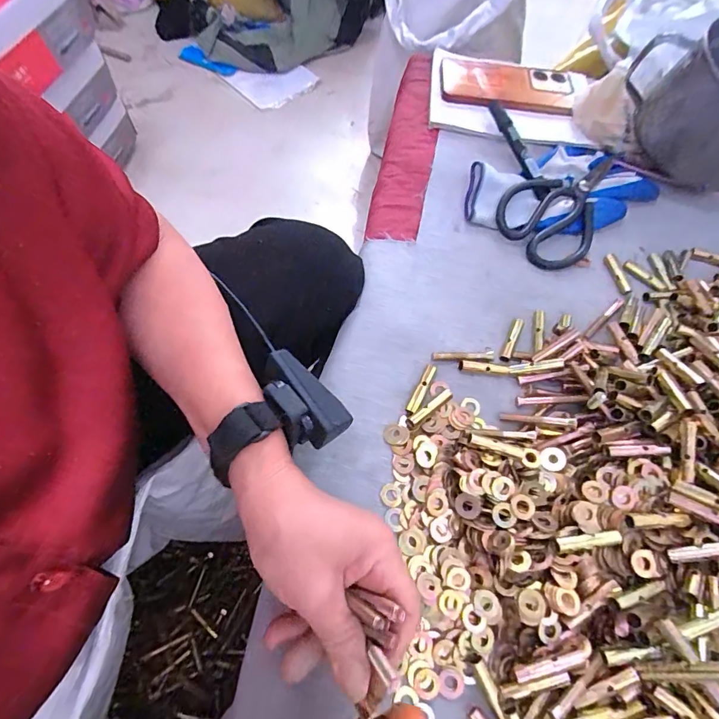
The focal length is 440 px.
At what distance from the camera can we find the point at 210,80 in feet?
3.485

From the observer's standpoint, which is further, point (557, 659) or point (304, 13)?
point (304, 13)

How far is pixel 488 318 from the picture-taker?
15.58 inches

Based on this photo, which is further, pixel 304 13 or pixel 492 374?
pixel 304 13

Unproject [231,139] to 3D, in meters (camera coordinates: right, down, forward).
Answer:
(-0.318, -0.549, 1.074)

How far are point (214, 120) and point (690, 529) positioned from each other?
1.195 metres

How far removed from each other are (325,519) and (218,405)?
0.101m

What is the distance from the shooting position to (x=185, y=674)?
501mm

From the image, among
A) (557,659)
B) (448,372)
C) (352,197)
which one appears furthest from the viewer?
(352,197)

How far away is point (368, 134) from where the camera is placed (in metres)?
1.015

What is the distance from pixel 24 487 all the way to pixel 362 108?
1048 mm

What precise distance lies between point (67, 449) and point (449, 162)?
43.7cm

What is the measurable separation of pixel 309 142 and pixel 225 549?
0.928m

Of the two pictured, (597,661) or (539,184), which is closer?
(597,661)

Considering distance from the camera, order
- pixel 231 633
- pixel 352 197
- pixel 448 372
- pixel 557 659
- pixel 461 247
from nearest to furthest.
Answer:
pixel 557 659, pixel 448 372, pixel 461 247, pixel 231 633, pixel 352 197

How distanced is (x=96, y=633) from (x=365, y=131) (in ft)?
3.416

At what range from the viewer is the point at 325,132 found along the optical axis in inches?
41.72

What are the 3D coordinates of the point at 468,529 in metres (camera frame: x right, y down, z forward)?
(0.076, 0.118, 0.310)

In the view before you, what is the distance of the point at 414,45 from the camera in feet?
2.355

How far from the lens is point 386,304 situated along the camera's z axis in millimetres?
387

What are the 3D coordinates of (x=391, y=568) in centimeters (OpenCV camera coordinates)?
(1.8, 11.6, 24.8)

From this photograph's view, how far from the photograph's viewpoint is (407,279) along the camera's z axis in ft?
1.331

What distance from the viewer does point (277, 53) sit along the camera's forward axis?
3.577 ft
